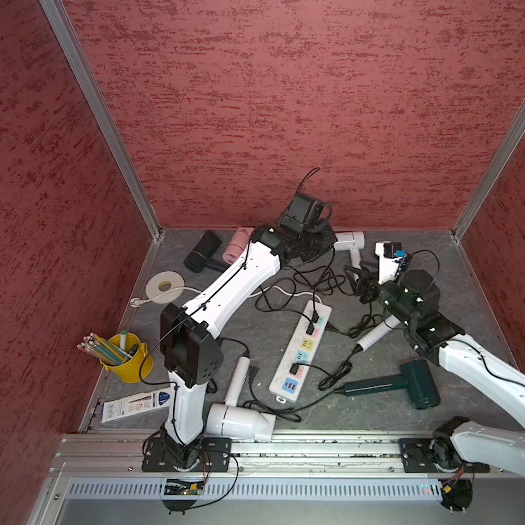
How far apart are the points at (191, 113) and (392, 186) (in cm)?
68.3
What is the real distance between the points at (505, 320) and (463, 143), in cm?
57.4
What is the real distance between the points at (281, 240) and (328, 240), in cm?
17.9
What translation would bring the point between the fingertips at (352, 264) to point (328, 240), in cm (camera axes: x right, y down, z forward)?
-6.6, -5.6, -5.8
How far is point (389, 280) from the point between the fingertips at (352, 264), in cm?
11.4
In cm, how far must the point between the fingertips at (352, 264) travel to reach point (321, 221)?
14.0
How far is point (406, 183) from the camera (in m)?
1.090
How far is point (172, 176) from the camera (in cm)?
108.1
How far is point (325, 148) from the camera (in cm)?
98.9
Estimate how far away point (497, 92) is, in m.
0.868
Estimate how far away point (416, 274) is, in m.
0.617
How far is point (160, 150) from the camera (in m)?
1.002
